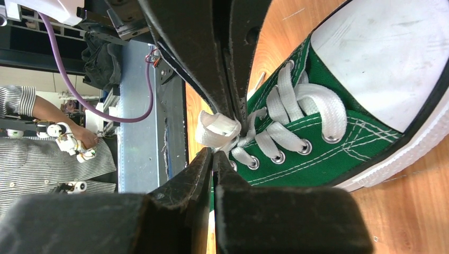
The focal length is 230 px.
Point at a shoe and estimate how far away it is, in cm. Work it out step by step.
Pixel: (348, 108)
Opposite edges: (302, 43), (399, 171)
Size in pixels = √((399 - 302)² + (171 - 43)²) = 161 px
True size ≈ 8.4 cm
Distance = focal length × true size / size in pixels = 230 × 8.4 / 161 = 12.0 cm
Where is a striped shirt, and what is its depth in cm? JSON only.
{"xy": [38, 166], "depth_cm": 76.7}
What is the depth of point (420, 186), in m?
0.12
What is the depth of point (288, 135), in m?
0.13
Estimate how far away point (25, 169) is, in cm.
74.6
